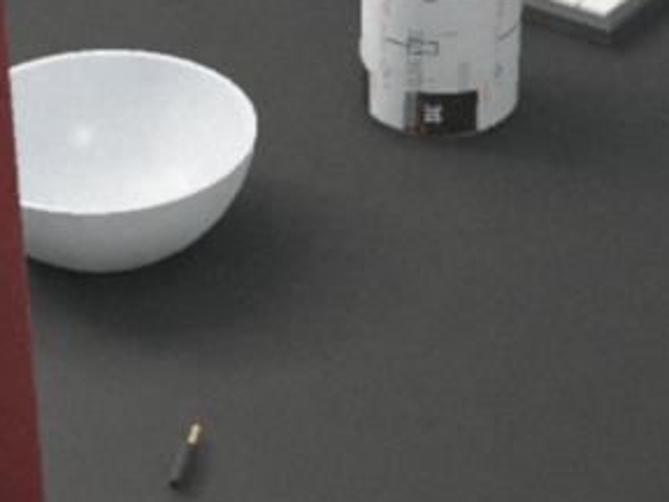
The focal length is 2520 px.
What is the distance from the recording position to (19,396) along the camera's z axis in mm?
927

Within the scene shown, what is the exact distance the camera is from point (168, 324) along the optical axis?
1.152m

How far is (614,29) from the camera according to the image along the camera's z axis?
1358mm

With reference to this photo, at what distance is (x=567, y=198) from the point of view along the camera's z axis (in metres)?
1.241

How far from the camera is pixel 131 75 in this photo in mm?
1245

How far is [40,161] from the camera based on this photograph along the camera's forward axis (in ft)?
4.062

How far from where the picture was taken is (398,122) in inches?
50.50
